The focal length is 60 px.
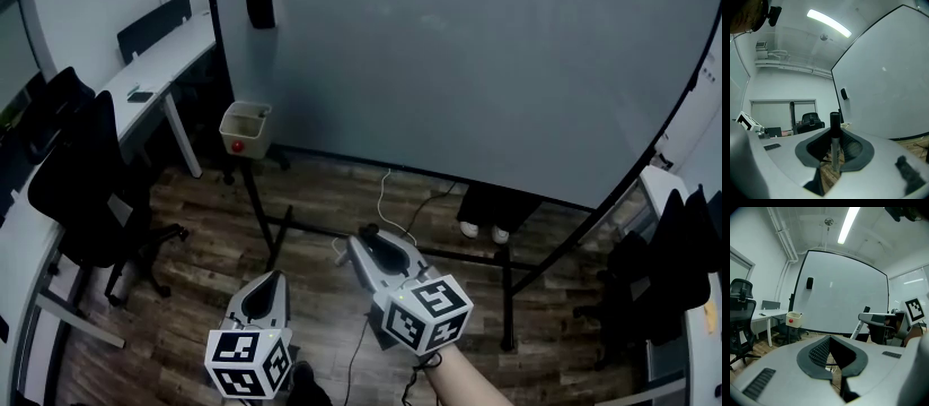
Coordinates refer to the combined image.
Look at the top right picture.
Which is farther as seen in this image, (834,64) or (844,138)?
(834,64)

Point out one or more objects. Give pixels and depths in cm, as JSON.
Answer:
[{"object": "whiteboard marker", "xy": [835, 136], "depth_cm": 9.4}]

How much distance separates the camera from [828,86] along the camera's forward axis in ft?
8.455

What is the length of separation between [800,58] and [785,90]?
4.796 feet

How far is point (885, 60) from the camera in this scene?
0.774 ft

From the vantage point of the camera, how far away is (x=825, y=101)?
2277 mm

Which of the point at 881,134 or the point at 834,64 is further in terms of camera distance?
the point at 834,64

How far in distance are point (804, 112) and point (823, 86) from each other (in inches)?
51.07

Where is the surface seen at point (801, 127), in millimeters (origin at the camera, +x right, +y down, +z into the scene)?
(-486, 476, 893)

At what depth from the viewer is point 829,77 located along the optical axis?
2.682m

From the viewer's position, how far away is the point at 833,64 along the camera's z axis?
9.475 feet

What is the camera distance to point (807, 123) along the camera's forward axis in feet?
3.100

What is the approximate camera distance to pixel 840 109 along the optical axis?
2.149 feet

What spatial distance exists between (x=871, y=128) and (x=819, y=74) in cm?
246.6

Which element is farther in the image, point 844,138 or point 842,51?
point 842,51

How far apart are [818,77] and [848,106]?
2273 millimetres

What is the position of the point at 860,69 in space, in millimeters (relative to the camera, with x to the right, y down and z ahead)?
(246, -243, 406)

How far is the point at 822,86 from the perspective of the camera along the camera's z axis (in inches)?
96.09
